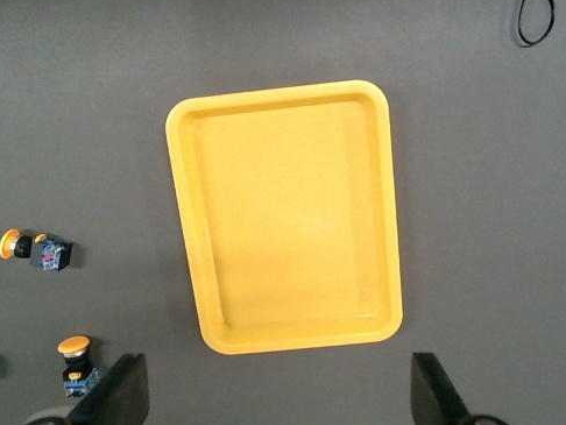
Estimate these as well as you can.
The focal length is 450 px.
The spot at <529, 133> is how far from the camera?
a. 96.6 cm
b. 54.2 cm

b

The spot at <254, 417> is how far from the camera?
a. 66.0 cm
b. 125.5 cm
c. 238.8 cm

a

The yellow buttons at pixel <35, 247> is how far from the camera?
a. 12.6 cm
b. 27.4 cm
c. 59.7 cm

c

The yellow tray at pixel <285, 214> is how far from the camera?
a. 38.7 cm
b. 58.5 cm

b

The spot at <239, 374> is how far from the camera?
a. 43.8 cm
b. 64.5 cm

b

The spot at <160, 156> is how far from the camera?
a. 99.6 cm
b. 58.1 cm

b

